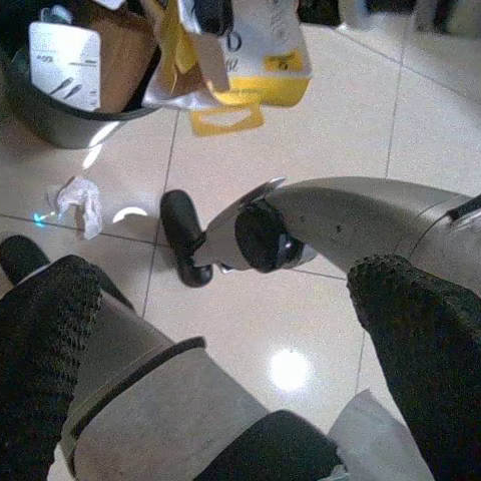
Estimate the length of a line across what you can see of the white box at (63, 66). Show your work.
True size ~ 8.7 cm
Edges: (30, 66), (99, 66)
Size in the image = 99 - 30 = 69 px
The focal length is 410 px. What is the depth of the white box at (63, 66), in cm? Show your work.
Distance = focal length * true size / size in the image = 410 * 8.7 / 69 = 51.7 cm
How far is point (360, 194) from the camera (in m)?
0.30
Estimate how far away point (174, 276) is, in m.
0.72
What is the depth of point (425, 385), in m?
0.08
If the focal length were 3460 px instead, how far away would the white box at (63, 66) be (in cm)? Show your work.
Distance = focal length * true size / size in the image = 3460 * 8.7 / 69 = 436.3 cm
